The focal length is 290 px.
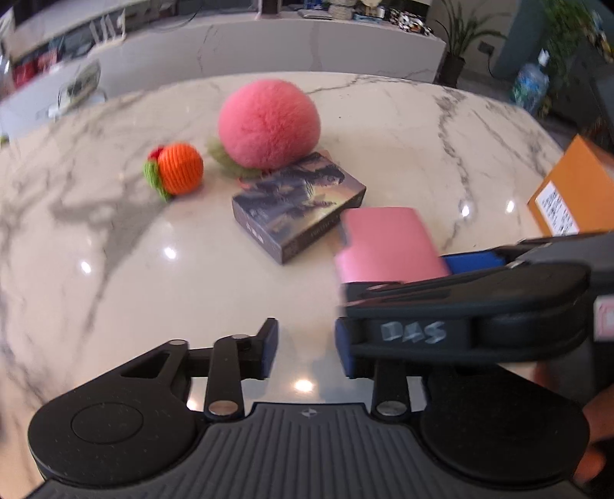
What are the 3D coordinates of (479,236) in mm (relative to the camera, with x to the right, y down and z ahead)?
(160, -19, 234)

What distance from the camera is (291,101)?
19.0cm

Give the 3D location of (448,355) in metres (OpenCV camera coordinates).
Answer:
(0.044, 0.031, 0.080)

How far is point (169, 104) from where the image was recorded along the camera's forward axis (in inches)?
12.07

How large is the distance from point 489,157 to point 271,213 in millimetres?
310

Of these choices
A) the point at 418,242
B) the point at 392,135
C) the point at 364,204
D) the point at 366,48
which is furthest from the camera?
the point at 366,48

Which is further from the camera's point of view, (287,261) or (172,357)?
(287,261)

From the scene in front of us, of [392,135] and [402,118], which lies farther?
[402,118]

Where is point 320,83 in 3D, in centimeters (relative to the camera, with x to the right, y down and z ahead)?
(1.6, -25.0, 35.8)

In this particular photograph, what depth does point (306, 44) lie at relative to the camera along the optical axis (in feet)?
3.609

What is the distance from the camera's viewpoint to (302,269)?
0.199 m

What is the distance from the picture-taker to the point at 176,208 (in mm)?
217

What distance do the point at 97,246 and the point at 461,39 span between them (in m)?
1.950

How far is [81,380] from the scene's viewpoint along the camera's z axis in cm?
13.6

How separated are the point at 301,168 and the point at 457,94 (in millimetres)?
423

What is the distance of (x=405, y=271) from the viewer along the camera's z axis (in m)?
0.168

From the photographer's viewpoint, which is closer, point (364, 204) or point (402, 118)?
point (364, 204)

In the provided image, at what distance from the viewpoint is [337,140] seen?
282mm

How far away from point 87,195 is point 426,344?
0.305 m

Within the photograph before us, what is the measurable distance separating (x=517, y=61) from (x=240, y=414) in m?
2.744

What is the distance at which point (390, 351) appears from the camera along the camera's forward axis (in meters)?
0.097

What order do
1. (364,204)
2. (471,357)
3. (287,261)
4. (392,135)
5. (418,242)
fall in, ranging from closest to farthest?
1. (471,357)
2. (418,242)
3. (287,261)
4. (364,204)
5. (392,135)

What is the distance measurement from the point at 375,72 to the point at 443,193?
1424 millimetres
